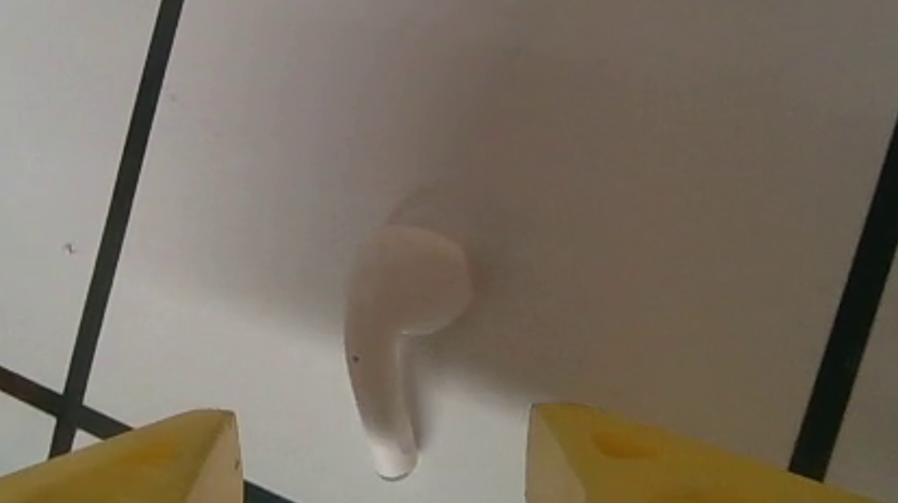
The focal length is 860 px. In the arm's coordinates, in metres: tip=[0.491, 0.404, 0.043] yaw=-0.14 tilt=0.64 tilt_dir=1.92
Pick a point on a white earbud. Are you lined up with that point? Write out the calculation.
White earbud: pixel (411, 282)
Where the gripper would land if lowered vertically: (439, 404)
Error right in the picture ~ -0.003 m
Error up in the picture ~ 0.017 m
Picture right, in the arm's axes = (cos(yaw), sin(yaw)) = (cos(-0.14), sin(-0.14)) = (0.990, -0.140)
Picture up, in the arm's axes = (-sin(yaw), cos(yaw)) = (0.140, 0.990)
Move = error right * picture right + error up * picture up = -0.003 * (0.990, -0.140) + 0.017 * (0.140, 0.990) = (-0.001, 0.017) m
Goal = tip + move = (0.491, 0.404) + (-0.001, 0.017) = (0.490, 0.421) m
Length of the move = sqrt((-0.001)**2 + 0.017**2) = 0.017 m
Lined up (within 0.02 m)? 0.017 < 0.02, so yes
